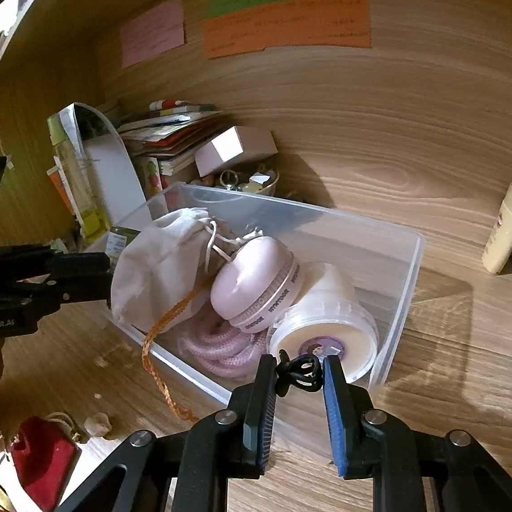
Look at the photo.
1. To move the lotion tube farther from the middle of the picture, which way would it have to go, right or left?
right
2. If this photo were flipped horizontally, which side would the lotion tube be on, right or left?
left
